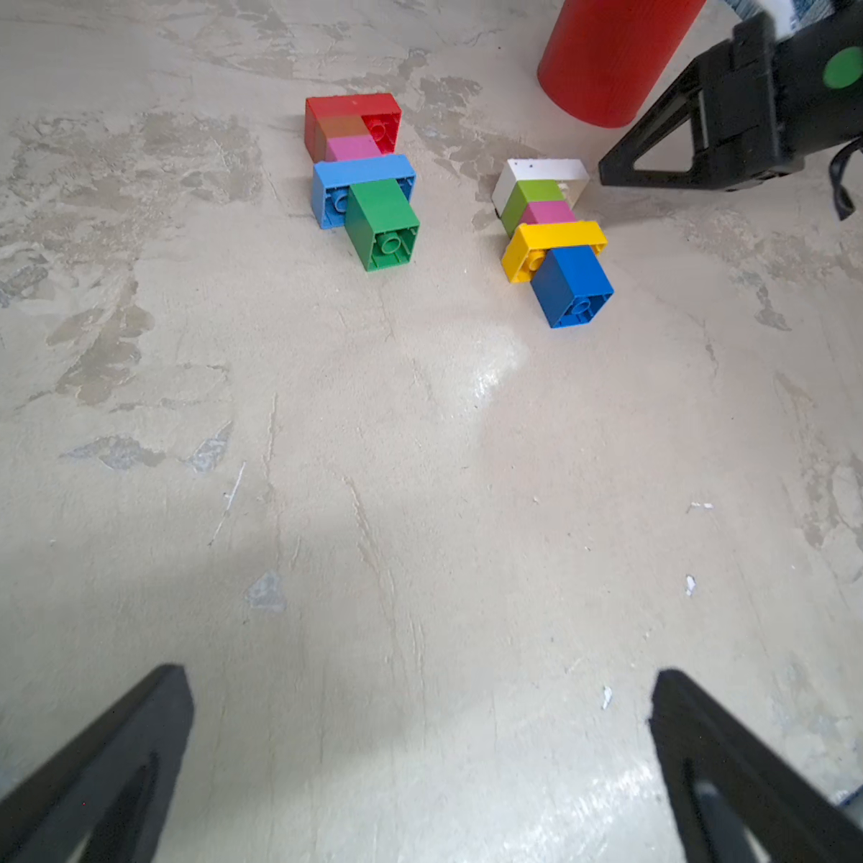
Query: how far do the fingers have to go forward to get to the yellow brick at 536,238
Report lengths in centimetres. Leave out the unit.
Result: 26.3
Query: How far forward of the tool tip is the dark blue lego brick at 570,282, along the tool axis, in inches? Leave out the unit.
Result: 9.5
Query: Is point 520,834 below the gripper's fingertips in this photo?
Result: Yes.
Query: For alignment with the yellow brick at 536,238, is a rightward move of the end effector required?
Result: Yes.
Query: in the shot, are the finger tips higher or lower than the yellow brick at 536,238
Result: Lower.
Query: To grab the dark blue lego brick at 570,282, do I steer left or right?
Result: right
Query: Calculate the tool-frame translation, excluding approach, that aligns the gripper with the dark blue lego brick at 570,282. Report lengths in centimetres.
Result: 9.0 to the right / 2.2 up
